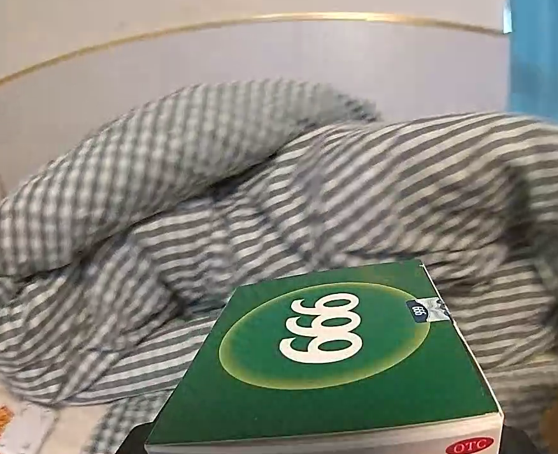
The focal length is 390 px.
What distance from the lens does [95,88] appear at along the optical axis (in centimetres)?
122.6

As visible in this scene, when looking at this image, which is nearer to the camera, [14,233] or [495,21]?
[14,233]

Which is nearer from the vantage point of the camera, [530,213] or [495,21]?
[530,213]

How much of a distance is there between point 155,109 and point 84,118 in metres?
1.01

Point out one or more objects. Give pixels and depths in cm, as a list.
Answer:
- green medicine box [325, 397]: 8.2 cm

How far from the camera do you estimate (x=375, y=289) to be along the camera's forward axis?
0.14 m

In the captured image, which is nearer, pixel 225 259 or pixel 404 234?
pixel 404 234

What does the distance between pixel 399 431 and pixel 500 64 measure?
145.0cm

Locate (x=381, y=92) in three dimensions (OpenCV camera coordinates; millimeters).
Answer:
(323, -450, 1215)

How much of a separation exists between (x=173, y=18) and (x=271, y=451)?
135.5 cm

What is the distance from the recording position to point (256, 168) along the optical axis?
1.800 feet

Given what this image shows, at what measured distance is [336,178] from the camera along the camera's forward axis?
0.44 meters

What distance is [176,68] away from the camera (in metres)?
1.21

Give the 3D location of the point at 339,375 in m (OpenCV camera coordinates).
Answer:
(0.014, 0.035, 0.089)

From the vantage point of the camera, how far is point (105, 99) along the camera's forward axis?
1.24 metres

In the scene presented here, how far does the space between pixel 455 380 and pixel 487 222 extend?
413 millimetres

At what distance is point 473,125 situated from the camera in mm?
394

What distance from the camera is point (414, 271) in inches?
5.77
